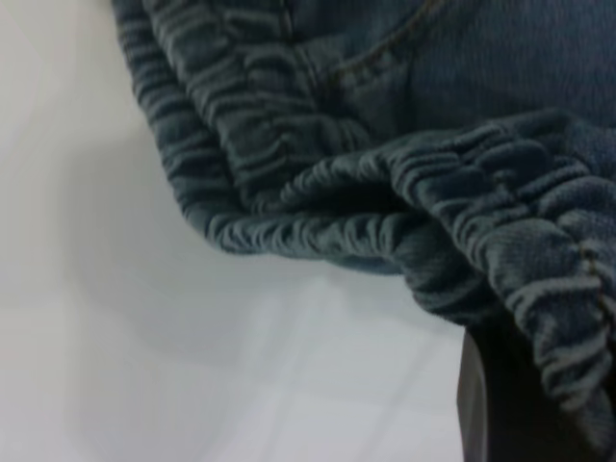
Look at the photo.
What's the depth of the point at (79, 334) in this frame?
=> 231 millimetres or so.
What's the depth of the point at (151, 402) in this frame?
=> 246 millimetres or so.
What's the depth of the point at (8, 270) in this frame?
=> 217 millimetres or so.
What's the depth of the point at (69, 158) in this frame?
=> 211 millimetres or so.
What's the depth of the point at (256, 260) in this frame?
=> 237 millimetres or so.
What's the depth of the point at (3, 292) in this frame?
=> 219 millimetres or so.
